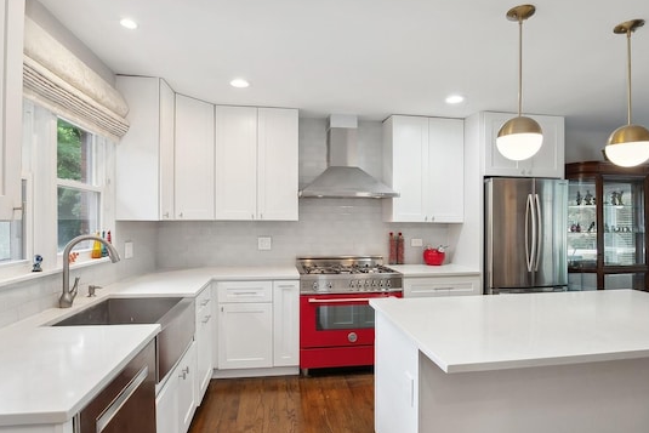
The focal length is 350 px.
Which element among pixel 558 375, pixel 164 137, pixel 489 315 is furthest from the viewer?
pixel 164 137

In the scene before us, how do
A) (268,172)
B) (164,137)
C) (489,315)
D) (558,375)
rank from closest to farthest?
1. (558,375)
2. (489,315)
3. (164,137)
4. (268,172)

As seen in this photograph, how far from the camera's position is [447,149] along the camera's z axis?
142 inches

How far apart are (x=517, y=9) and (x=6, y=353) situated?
8.54 feet

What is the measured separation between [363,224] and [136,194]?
7.11 feet

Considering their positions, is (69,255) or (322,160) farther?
(322,160)

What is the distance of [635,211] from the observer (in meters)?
3.82

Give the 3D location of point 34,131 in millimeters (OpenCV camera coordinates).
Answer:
(-1527, -446, 1856)

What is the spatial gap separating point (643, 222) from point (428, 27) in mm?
3527

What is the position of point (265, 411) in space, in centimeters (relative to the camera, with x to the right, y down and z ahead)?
(-43, 140, 250)

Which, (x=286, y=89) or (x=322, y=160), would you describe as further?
(x=322, y=160)

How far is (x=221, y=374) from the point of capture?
2.99m

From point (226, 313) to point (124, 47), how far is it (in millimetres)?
2043

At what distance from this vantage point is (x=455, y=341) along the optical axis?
133 cm

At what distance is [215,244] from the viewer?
3.54 meters

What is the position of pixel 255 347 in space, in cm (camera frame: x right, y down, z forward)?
(-59, 112, 298)

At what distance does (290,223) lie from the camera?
3666 millimetres

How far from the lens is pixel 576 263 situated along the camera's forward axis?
3651mm

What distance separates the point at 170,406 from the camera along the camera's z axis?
5.77 ft

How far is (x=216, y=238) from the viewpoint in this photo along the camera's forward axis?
3.54 meters

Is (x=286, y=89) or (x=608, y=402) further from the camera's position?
(x=286, y=89)

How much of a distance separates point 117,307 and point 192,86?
1725 mm

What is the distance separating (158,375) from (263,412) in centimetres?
116
